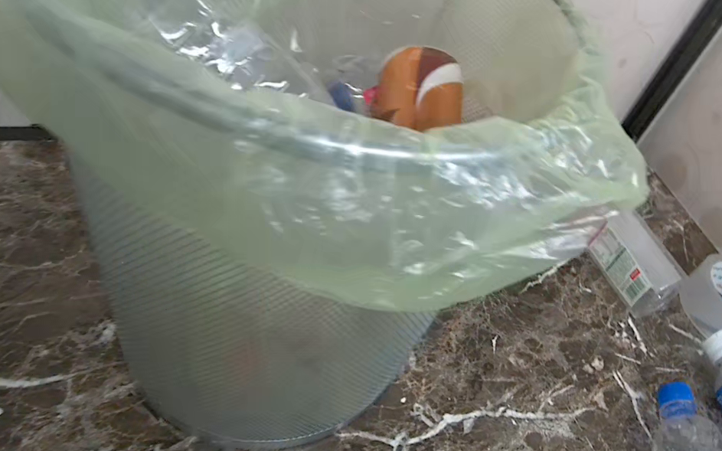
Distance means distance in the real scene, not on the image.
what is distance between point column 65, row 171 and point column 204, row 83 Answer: about 38.7 centimeters
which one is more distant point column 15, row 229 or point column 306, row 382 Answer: point column 15, row 229
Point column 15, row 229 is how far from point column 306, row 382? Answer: about 27.0 centimeters
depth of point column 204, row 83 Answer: about 15.3 centimeters
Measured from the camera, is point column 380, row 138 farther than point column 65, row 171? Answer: no
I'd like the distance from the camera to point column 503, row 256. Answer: about 17.5 centimeters
